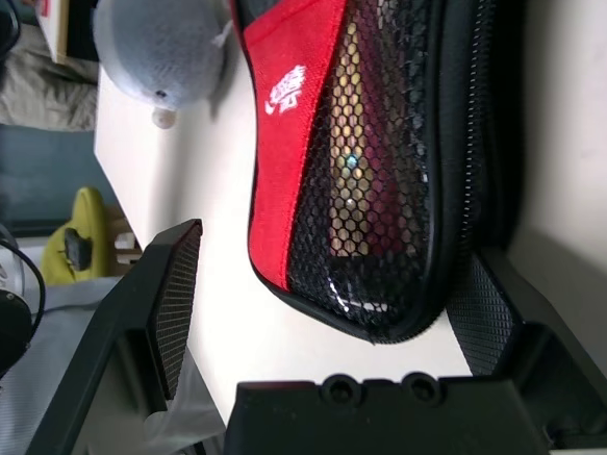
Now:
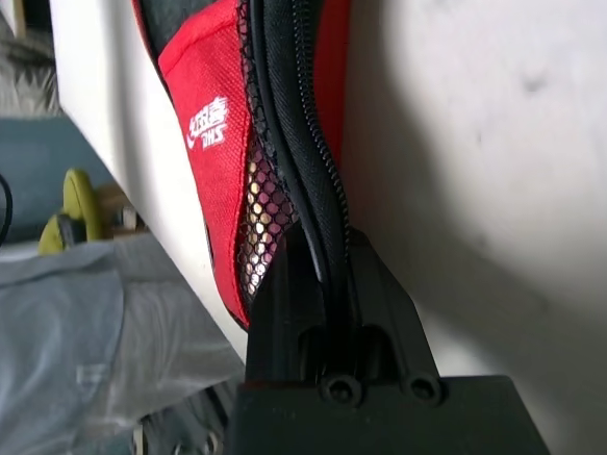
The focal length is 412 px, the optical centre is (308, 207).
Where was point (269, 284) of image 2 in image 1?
on the gripper
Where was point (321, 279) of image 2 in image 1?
on the gripper
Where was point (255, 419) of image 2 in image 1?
on the gripper
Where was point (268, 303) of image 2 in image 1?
on the gripper
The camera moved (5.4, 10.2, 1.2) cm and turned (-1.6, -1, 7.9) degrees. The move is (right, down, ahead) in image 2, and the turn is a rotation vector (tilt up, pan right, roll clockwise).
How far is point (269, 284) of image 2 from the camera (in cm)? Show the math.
In image 1: it moves with the camera, so can't triangulate
Estimated depth ≈ 9.8 cm
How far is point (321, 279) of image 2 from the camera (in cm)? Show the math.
In image 1: it moves with the camera, so can't triangulate
Estimated depth ≈ 9.8 cm
